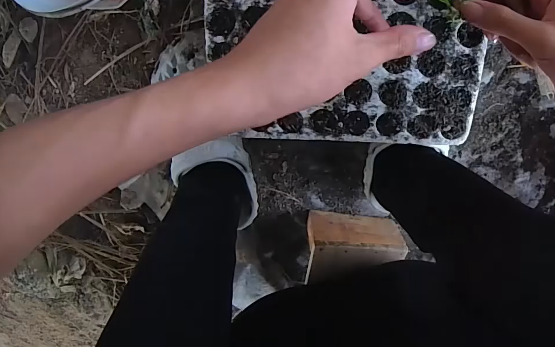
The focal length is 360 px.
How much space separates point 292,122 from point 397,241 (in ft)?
0.968

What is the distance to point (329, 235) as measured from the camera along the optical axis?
54.1 centimetres

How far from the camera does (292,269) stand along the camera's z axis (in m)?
0.664

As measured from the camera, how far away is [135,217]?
576 mm

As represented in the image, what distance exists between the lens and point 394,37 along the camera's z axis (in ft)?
0.691

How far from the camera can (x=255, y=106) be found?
7.51 inches

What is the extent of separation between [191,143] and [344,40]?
0.102 meters

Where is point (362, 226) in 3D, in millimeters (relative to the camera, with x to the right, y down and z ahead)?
(138, 87, 575)

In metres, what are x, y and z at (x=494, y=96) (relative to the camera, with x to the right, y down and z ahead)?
(0.317, -0.120, 0.457)

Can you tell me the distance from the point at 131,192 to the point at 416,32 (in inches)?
18.99

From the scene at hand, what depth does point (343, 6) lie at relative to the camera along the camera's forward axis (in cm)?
18.7

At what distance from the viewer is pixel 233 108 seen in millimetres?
186

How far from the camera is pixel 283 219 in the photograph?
0.605 meters

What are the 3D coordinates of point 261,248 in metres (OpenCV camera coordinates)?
(-0.032, 0.128, 0.621)

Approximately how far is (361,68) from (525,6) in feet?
0.484

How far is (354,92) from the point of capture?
1.132 feet
